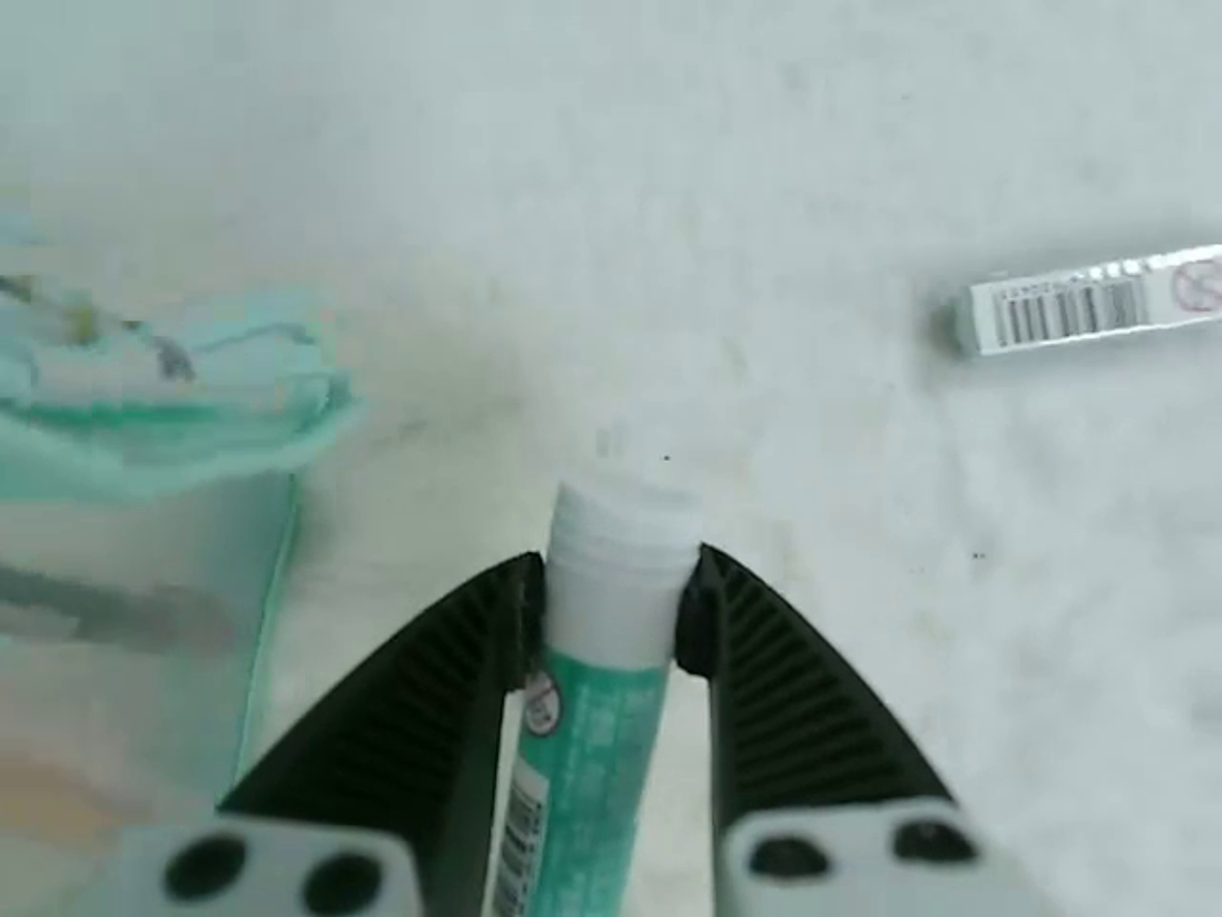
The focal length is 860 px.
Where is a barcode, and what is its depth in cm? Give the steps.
Pixel: (1098, 304)
Edge pixels: (1067, 286), (1073, 336)
Size in pixels = √((1073 − 1067)² + (336 − 286)²) = 50 px
Actual size ≈ 1.1 cm
Distance from the camera = focal length × actual size ÷ size in pixels = 860 × 1.1 ÷ 50 = 18.9 cm
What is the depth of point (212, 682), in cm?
23.2
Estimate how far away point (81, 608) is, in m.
0.24
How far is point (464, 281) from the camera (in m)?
0.22
